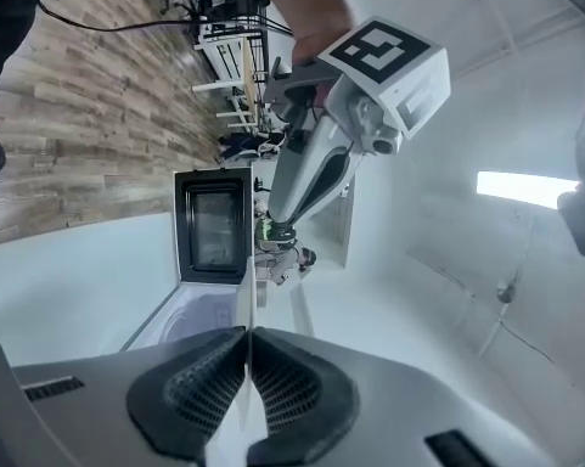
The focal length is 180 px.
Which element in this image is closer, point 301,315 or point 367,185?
point 301,315

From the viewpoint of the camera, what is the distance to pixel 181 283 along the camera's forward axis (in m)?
0.519

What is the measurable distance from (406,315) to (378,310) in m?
0.347

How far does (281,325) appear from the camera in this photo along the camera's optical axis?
2001 mm

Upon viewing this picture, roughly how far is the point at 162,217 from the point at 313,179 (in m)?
0.479

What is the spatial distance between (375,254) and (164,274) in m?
2.983

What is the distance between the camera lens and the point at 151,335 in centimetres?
30.2

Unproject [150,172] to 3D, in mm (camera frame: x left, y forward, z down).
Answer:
(1258, 1303, -582)

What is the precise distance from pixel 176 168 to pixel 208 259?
1.873 metres

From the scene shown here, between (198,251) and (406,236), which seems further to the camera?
(406,236)

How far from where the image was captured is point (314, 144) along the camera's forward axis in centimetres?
13.9

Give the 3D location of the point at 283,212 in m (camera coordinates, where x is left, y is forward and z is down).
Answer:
(0.008, 0.168, -0.020)

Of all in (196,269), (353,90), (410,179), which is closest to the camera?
(353,90)

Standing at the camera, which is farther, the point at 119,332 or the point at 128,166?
the point at 128,166

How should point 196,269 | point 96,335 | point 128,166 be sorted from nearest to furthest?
1. point 96,335
2. point 196,269
3. point 128,166

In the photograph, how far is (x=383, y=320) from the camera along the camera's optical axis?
6.373 ft

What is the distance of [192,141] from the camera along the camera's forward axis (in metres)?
2.188

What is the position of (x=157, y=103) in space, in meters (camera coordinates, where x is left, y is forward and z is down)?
(1.227, 1.253, -1.292)

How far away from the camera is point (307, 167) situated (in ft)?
0.486

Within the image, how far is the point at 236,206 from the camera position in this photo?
0.522 m

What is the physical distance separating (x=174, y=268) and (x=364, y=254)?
111.60 inches

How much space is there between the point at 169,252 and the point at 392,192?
2935 millimetres

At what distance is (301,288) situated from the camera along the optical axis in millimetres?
2670
